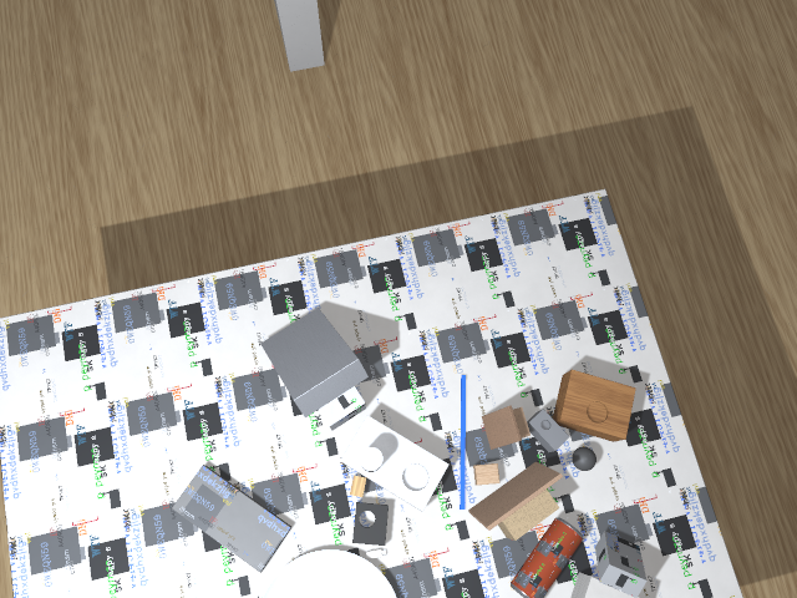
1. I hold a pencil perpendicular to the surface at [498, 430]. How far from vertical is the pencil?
~68°
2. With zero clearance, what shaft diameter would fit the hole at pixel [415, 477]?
~0.042 metres
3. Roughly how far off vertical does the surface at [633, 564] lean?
~34°
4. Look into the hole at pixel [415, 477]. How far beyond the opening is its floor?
~0.010 metres
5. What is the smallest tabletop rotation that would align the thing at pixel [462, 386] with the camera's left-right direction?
~88°
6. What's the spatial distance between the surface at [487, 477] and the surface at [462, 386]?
~0.158 metres
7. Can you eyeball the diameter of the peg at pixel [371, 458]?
~0.036 metres
